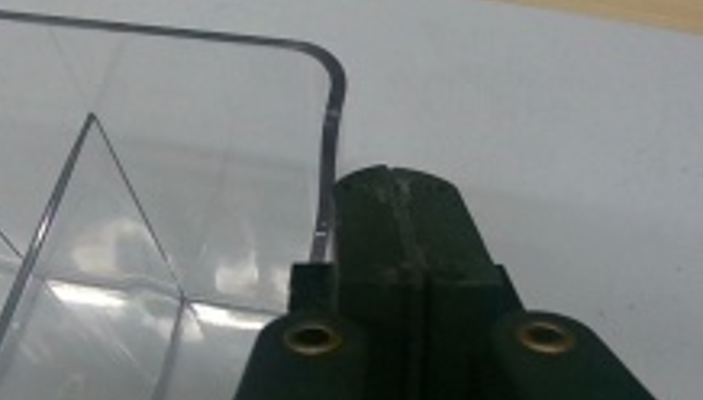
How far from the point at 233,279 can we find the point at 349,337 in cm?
12.3

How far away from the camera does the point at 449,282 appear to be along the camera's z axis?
79 mm

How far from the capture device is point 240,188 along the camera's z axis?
205mm

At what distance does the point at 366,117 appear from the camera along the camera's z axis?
220 millimetres

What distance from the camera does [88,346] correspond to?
180mm

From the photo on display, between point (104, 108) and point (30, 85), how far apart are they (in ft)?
0.09

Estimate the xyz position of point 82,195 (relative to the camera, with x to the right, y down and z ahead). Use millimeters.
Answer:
(-79, -1, 204)

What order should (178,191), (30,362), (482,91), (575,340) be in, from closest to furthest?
1. (575,340)
2. (30,362)
3. (178,191)
4. (482,91)

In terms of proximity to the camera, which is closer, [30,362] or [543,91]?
[30,362]

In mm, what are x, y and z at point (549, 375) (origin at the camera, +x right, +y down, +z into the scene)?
(19, 16, 67)

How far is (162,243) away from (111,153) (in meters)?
0.04

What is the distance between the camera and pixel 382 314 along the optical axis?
8.0cm

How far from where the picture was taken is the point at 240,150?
0.21m

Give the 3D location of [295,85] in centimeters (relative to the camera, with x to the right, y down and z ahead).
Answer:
(-1.8, -3.7, 22.5)

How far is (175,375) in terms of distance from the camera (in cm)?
17.7

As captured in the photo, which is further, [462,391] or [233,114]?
[233,114]

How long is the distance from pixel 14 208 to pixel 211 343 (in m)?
0.07

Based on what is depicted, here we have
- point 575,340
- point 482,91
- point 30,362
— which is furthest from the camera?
point 482,91

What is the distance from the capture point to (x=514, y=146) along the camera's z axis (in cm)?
21.5

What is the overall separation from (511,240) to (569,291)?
0.02 m

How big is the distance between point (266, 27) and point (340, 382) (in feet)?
0.63

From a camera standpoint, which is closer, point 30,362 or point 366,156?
point 30,362

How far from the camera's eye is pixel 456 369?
0.261ft
